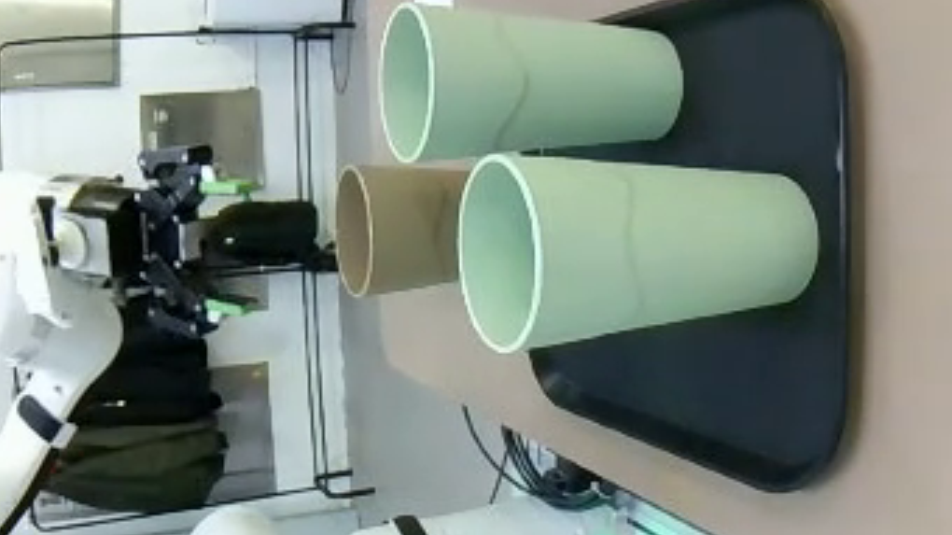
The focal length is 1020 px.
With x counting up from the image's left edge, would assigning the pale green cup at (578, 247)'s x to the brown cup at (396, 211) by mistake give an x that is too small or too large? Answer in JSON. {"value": "too large"}
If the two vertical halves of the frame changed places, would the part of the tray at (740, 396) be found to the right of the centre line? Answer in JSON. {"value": "no"}
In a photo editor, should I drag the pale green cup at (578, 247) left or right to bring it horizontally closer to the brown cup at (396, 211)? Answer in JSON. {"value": "left"}
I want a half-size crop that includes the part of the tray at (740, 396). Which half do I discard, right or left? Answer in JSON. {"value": "left"}
